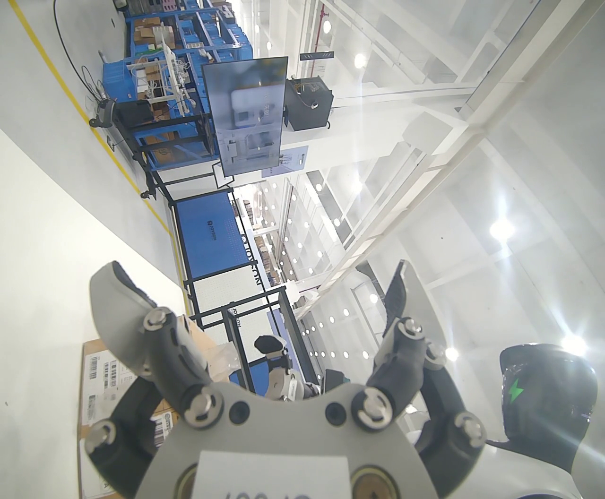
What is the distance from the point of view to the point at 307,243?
585.5cm

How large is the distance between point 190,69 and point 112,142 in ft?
7.178

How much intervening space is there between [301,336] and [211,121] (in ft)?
8.041

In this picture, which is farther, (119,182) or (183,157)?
(183,157)

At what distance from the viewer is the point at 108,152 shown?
2.056 m

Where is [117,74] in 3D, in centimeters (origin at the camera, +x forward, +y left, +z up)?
(235.9, 193.6, 201.9)

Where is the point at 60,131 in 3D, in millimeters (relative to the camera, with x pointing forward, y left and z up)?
(1370, 1519, 811)

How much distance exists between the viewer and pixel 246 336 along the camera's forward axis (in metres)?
3.290

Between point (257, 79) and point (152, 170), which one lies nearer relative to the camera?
point (257, 79)

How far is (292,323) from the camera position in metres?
1.229

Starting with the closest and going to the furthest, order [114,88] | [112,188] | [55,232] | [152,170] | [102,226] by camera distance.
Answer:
[55,232]
[102,226]
[112,188]
[114,88]
[152,170]

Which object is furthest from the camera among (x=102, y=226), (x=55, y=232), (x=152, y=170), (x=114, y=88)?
(x=152, y=170)

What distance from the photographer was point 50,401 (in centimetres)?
25.1

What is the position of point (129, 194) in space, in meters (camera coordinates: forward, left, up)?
(2.349, 1.699, 0.633)

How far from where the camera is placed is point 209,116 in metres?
2.446

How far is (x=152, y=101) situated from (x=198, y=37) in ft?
9.308

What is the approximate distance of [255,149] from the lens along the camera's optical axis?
118.30 inches

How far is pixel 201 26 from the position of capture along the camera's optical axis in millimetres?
4005

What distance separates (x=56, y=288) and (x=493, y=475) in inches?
30.30

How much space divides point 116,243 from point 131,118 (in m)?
2.345

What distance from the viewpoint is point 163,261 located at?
285.2 centimetres

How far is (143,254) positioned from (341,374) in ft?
8.318
